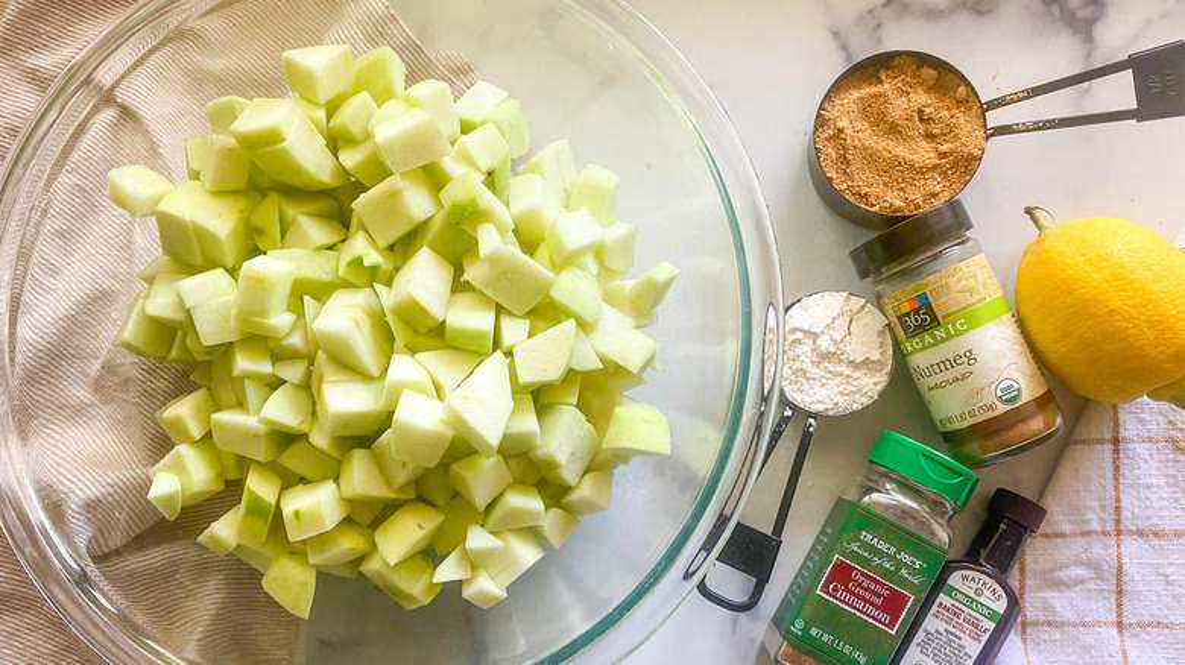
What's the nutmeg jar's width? The span of the nutmeg jar from edge to edge is 4.1 cm.
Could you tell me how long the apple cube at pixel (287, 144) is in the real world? The true length of the apple cube at pixel (287, 144), not its pixel size, is 3.7 cm.
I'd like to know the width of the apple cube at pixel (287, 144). In reality, the apple cube at pixel (287, 144) is 2.1 cm wide.
